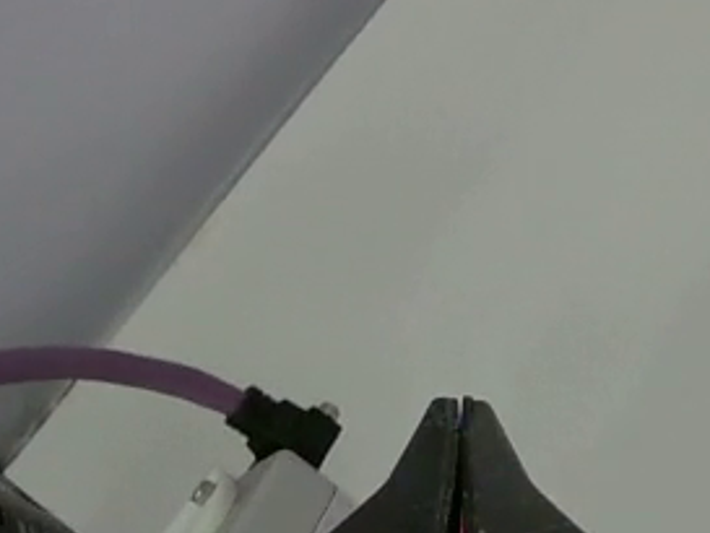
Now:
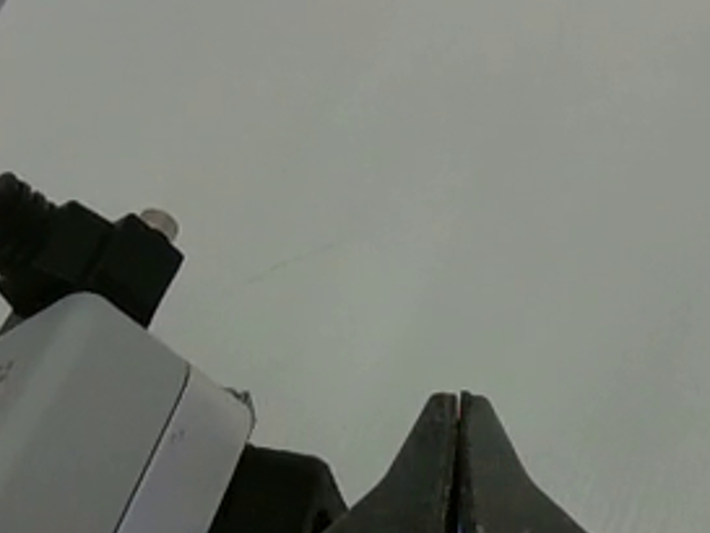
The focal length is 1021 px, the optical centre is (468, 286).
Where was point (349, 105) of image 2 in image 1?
[505, 329]
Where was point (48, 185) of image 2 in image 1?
[256, 344]
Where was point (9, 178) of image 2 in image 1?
moved
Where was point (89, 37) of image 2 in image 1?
[303, 230]
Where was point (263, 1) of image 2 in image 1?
[447, 230]
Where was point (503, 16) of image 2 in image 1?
[634, 283]
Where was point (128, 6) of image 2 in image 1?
[338, 211]
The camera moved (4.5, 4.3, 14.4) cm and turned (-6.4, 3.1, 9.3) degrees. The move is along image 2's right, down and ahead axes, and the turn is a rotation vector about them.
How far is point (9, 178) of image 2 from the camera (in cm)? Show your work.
Same point in image 1: it moved, so can't triangulate
Depth by eye ≈ 11.6 cm
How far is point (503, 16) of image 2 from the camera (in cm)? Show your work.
Same point in image 1: (634, 283)
Lens distortion: small
With the camera's turn undone = (634, 283) rotated by (6.4, -3.1, -9.3) degrees = (567, 147)
Shift in y = 147 - 16 = 131 px
Pixels from centre = 147 - 286 = -139 px
Depth = (focal length * move down - pixels from centre * move ahead) / shift = (1021 * 4.3 - (-139) * 14.4) / 131 = (4390.3 - (-2001.6)) / 131 = 6391.9 / 131 = 48.8 cm
